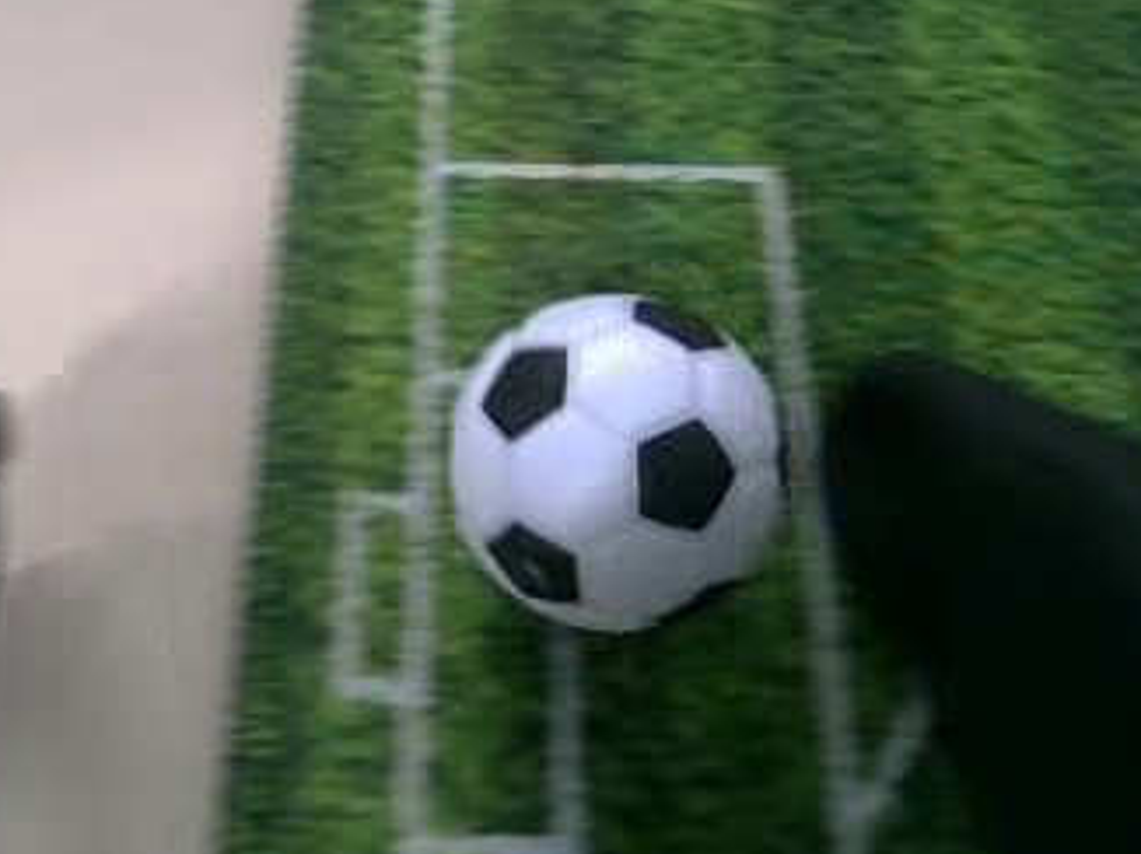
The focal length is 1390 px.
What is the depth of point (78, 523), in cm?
10.2
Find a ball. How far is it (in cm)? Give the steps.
Position in the image: (614, 474)
Opposite edges: (616, 295), (616, 631)
Size in pixels = 631 − 295 = 336 px
Real size ≈ 2.1 cm
Distance = focal length × real size / size in pixels = 1390 × 2.1 / 336 = 8.7 cm
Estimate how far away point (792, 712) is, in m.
0.092
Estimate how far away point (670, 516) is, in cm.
8.3
